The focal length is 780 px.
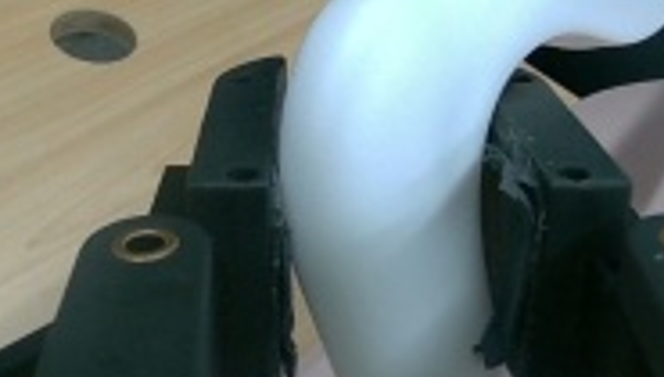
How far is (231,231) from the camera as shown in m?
0.082

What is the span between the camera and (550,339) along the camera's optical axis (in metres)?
0.086

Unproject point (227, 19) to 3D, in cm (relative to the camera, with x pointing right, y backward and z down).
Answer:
(-6.8, -50.4, -11.0)

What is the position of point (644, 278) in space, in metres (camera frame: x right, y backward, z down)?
(0.028, -0.071, 0.008)

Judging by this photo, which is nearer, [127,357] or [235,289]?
[127,357]

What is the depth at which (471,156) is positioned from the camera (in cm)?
9.4

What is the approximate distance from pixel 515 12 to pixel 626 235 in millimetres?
35

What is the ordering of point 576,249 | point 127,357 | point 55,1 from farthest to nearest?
point 55,1 → point 576,249 → point 127,357

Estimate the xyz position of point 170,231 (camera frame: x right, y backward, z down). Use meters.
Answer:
(-0.016, -0.079, 0.004)

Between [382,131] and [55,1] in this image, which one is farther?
[55,1]

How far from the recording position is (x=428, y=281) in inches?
3.67

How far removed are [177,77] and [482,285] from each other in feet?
1.241

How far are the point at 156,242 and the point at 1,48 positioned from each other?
39.2 cm

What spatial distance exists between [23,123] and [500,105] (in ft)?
1.130

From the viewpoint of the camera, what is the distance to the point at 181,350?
0.063 metres

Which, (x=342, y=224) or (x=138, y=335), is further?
(x=342, y=224)

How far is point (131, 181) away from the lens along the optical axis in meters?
0.389

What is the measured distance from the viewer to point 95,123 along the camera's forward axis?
0.407 metres

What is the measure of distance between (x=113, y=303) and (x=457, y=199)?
0.043 m

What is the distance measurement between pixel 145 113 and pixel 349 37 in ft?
1.162

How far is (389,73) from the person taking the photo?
86 millimetres

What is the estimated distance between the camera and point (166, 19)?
0.485m

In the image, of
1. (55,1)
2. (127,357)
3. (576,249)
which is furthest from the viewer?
(55,1)
